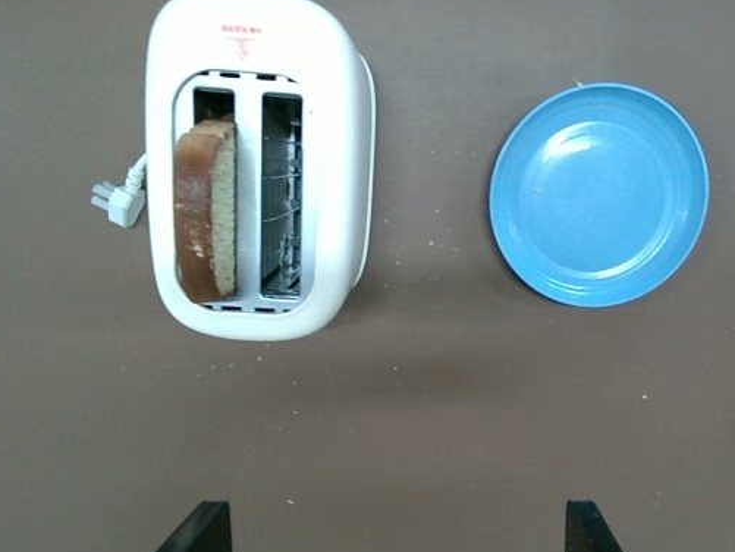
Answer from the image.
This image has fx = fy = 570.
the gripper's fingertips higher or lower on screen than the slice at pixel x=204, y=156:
lower
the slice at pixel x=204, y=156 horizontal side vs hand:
left
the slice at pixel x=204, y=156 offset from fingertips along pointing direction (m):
0.150
